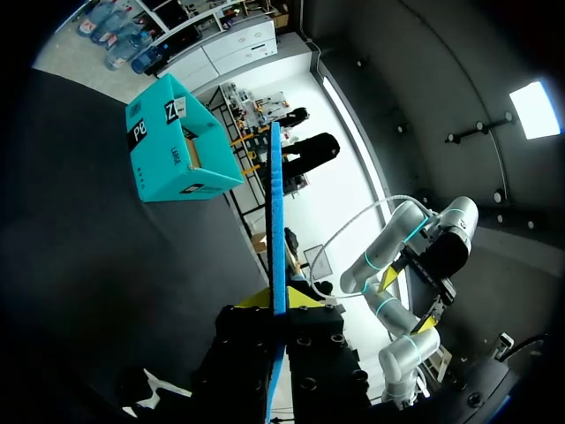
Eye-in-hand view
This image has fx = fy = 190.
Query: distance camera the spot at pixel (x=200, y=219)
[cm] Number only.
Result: 58
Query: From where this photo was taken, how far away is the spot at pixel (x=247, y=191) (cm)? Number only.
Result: 332
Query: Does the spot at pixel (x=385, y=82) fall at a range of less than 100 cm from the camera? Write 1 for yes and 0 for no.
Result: 0
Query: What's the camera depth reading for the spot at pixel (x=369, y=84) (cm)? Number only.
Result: 247
